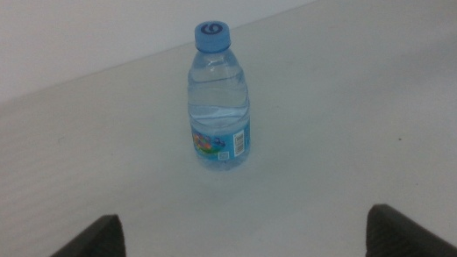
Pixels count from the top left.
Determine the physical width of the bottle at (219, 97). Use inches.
2.4 inches.
